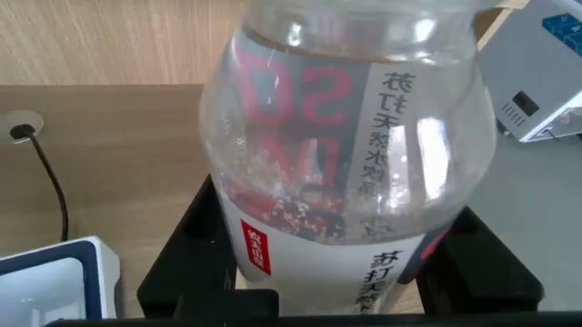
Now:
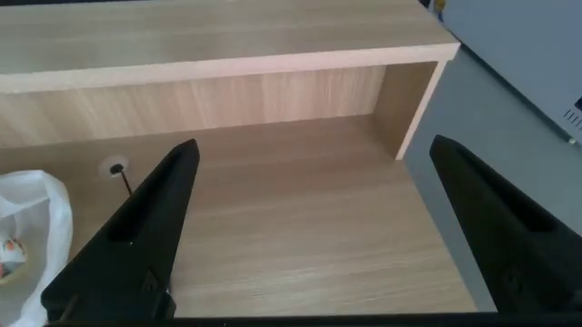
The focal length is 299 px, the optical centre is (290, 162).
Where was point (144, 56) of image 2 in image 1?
out of view
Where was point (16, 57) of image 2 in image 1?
out of view
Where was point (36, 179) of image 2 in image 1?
out of view
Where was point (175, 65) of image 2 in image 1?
out of view
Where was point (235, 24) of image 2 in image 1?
out of view
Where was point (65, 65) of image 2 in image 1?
out of view
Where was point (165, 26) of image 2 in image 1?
out of view
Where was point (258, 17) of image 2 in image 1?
out of view
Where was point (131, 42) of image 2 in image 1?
out of view
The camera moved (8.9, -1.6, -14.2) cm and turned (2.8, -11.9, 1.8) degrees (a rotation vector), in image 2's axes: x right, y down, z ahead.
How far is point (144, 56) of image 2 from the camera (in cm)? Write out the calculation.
In image 1: out of view, so can't triangulate
Depth ≈ 37.7 cm
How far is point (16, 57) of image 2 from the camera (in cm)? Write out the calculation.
In image 1: out of view, so can't triangulate
Depth ≈ 36.4 cm
